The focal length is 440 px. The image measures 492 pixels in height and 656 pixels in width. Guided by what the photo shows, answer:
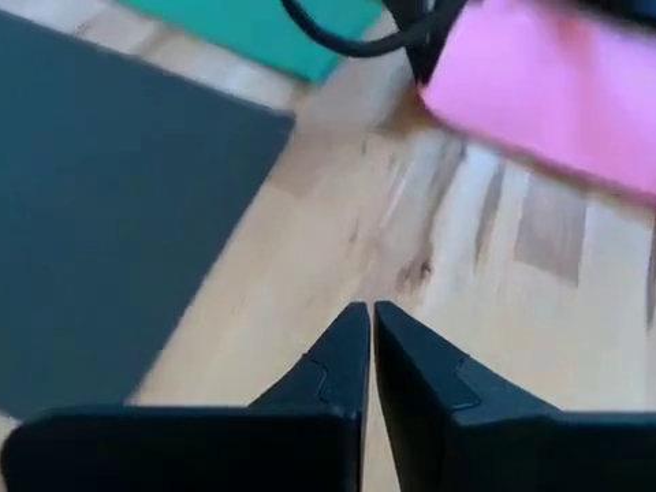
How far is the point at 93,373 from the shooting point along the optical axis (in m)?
0.201

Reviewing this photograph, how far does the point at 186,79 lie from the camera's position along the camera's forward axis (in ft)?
1.040

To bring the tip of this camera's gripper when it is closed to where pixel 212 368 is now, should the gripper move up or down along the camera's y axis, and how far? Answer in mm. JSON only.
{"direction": "down", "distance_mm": 39}

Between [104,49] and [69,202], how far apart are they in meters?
0.142

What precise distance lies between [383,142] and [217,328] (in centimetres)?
17.5

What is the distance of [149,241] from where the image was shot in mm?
243

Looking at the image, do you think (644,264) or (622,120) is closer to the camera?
(644,264)

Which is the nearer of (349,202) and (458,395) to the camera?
(458,395)

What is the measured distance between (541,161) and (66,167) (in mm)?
323

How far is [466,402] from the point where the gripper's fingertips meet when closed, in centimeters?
5.0

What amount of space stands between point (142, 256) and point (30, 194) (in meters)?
0.077

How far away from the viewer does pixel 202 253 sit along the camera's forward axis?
0.244m

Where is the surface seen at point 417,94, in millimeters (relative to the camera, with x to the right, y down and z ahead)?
(70, -119, 351)

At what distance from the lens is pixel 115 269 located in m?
0.230

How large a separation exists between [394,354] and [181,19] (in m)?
0.366

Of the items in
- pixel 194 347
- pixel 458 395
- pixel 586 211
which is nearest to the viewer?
pixel 458 395

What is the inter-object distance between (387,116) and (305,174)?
8.8cm

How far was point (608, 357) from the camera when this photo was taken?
25.0cm

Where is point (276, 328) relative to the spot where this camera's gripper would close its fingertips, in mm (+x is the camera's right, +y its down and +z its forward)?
(-35, 22, 119)

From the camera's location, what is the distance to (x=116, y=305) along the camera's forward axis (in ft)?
0.722

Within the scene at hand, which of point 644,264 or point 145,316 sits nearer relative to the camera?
point 145,316

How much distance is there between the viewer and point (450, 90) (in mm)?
355

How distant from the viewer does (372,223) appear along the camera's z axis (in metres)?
0.275

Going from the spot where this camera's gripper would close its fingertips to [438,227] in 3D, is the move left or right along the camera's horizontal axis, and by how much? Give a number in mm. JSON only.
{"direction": "right", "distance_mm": 61}

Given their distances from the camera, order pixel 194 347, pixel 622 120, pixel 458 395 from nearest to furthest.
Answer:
1. pixel 458 395
2. pixel 194 347
3. pixel 622 120

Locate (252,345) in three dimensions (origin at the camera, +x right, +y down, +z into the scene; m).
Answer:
(-0.038, 0.050, 0.222)

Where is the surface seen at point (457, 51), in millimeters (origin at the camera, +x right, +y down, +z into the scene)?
(111, -168, 385)
